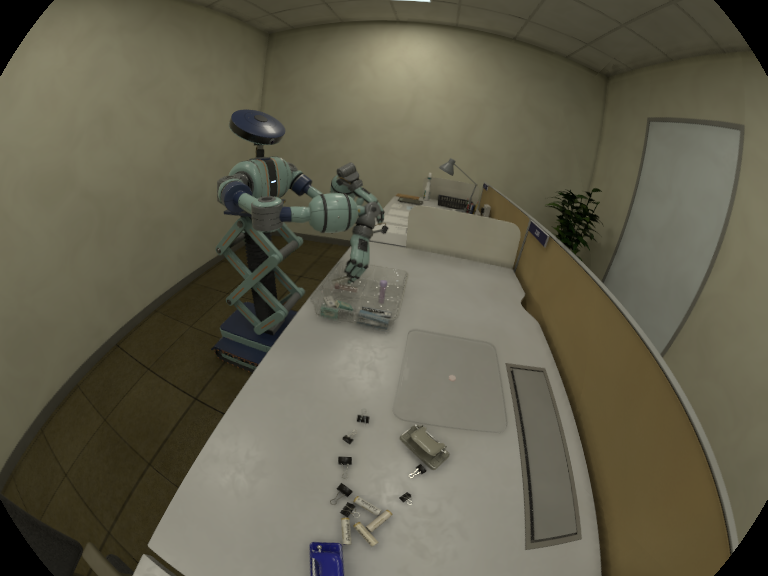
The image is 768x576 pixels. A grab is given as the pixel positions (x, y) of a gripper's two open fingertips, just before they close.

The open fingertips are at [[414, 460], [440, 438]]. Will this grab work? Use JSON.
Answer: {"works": true}

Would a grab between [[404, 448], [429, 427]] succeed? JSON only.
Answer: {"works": true}

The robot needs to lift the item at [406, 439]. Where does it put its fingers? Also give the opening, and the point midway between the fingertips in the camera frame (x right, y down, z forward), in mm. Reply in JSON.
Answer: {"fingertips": [[408, 455], [436, 438]], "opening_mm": 69, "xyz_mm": [75, 306, 441]}

